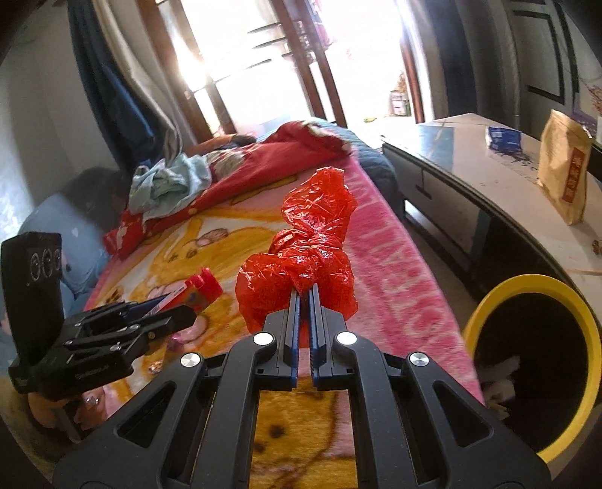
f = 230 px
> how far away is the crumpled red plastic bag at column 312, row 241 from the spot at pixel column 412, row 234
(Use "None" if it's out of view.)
102.9cm.
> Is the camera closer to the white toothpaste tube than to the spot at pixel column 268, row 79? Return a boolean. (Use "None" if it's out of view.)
None
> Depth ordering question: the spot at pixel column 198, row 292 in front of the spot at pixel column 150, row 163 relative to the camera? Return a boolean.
True
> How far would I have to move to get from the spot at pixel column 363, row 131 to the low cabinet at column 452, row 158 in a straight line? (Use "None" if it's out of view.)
189.3cm.
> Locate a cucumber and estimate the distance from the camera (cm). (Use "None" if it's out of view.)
None
